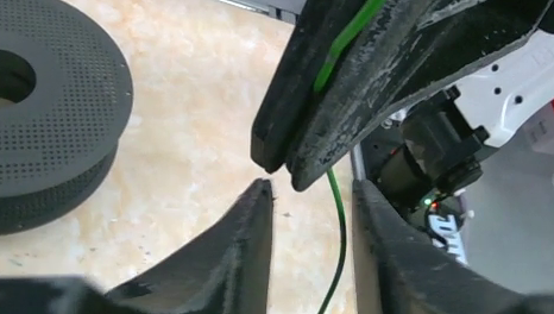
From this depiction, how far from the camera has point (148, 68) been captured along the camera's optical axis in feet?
1.772

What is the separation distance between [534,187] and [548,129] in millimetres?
100

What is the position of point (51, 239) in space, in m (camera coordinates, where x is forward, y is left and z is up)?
(0.413, 0.174, -0.063)

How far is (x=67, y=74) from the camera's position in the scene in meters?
0.418

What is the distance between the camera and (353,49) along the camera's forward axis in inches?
3.42

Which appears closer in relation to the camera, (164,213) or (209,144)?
(164,213)

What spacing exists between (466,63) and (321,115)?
0.158 ft

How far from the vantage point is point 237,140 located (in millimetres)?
538

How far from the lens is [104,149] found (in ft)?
1.297

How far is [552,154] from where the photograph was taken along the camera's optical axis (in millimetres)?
763

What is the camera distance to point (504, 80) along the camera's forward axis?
1.433 feet

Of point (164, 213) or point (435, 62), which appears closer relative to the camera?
point (435, 62)

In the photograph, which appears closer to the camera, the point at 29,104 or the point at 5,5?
the point at 29,104

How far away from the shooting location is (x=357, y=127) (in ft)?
0.333

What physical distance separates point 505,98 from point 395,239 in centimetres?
38.9

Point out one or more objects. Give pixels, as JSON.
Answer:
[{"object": "strand", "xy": [342, 256]}]

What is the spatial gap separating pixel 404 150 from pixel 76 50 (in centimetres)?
32.7

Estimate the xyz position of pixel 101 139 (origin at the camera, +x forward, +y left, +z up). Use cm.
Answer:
(39.9, 13.2, 1.4)
